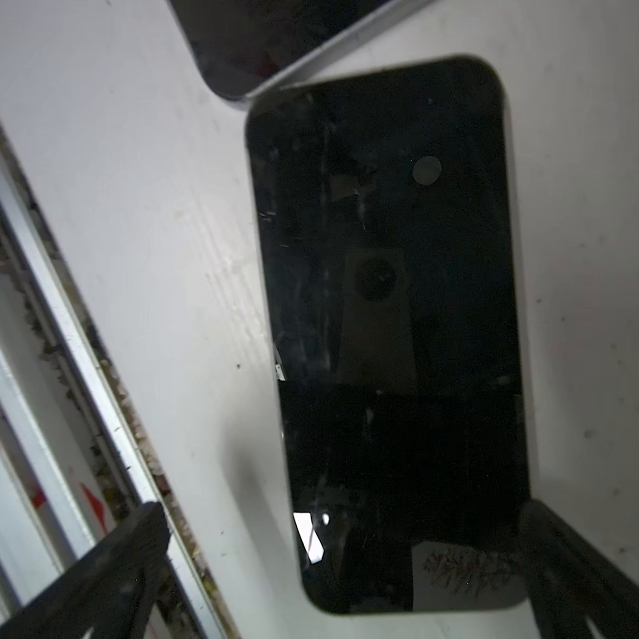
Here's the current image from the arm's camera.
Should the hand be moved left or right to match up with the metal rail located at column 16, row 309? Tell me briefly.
Left for the metal rail located at column 16, row 309.

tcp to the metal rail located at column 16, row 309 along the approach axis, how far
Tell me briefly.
Something like 5.3 centimeters.

